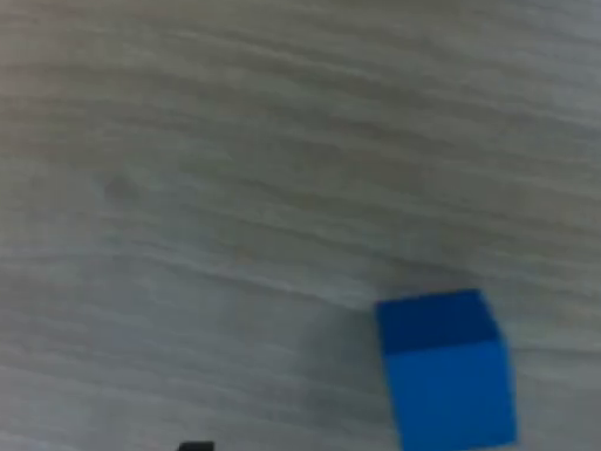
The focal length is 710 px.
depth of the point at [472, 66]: 0.16 m
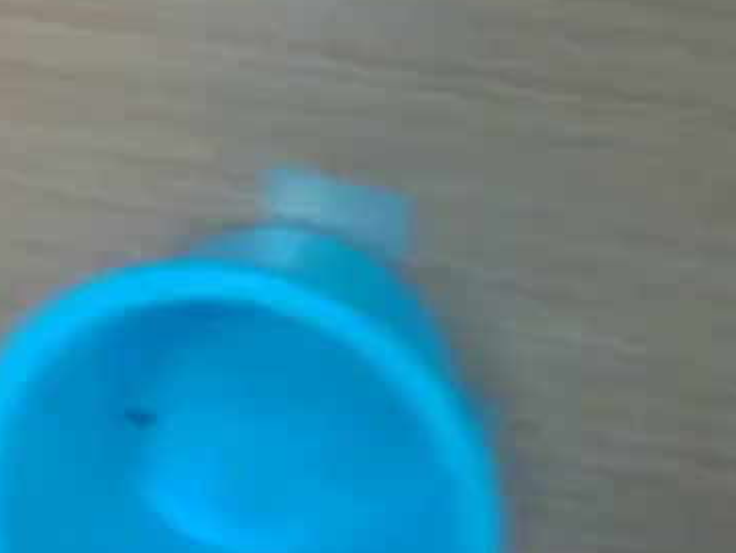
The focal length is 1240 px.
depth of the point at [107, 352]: 0.27 m
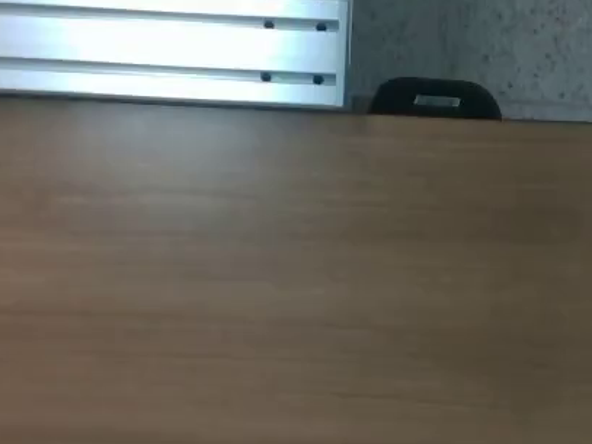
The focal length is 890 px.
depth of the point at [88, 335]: 0.58 m
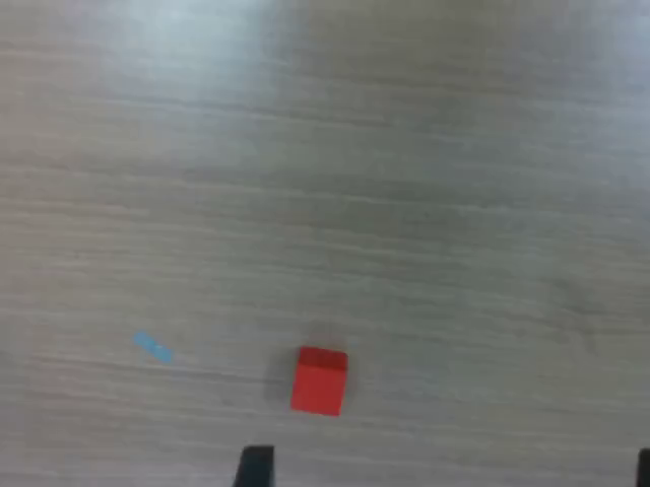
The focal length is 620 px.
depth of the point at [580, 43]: 0.30 m
